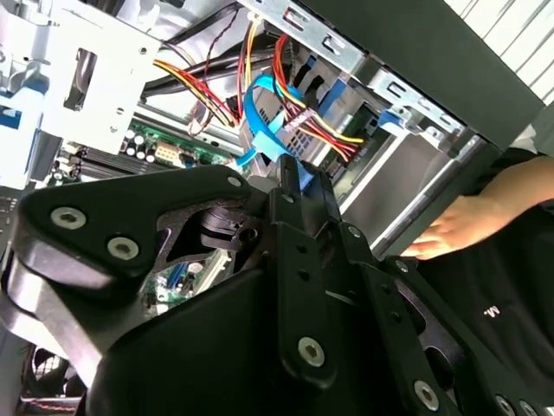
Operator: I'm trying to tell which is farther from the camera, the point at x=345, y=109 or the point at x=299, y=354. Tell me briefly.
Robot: The point at x=345, y=109 is further.
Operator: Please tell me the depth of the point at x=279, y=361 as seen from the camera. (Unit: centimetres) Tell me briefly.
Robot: I'd estimate 6.1cm.
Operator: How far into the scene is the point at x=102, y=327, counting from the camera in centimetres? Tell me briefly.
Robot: About 6.5cm from the camera.
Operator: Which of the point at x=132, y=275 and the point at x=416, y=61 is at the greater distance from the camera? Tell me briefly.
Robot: My answer is the point at x=416, y=61.
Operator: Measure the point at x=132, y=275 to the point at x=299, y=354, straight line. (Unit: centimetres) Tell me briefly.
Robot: approx 3.5cm
